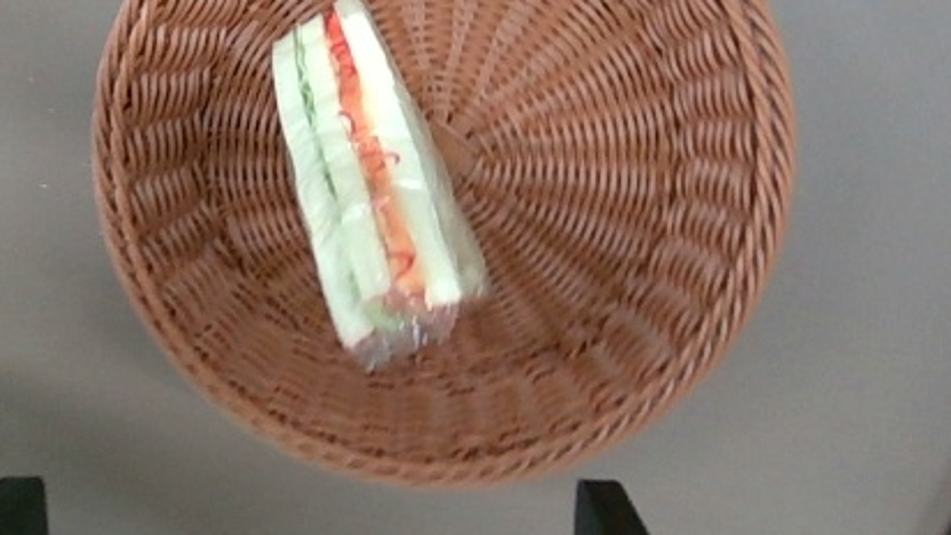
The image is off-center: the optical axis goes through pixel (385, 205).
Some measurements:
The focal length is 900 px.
From the spot where the gripper fingertips meet, where is the sandwich? I want three numbers in m, along the camera axes x forward, y left, z up. (0.164, -0.009, 0.056)
